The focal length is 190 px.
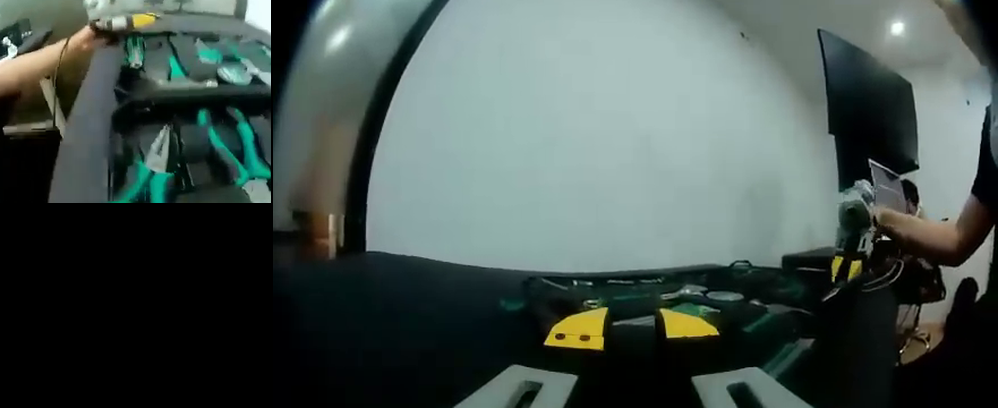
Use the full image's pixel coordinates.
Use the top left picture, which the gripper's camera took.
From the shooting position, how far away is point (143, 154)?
169mm

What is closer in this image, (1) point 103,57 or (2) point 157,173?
(2) point 157,173

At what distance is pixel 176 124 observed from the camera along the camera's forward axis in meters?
0.196

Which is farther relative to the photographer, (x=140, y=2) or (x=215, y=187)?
(x=140, y=2)

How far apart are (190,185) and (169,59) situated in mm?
234

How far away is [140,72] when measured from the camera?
291 mm

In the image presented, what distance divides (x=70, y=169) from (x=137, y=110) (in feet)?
0.339

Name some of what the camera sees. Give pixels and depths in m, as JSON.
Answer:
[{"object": "toolbox", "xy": [80, 157], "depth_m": 0.208}]

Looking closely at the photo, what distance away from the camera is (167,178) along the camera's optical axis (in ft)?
0.459

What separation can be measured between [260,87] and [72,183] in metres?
0.278

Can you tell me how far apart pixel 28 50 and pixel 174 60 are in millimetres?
687

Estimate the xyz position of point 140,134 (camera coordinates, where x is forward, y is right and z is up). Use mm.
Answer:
(193, 4, -34)

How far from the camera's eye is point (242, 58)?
1.048 feet

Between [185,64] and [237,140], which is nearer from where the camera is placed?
[237,140]

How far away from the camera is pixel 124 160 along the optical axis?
162 millimetres

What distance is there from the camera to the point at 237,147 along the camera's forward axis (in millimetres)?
164

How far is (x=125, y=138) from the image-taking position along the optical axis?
7.47 inches

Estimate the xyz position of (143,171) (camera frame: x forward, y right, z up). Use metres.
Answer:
(0.150, 0.006, -0.058)
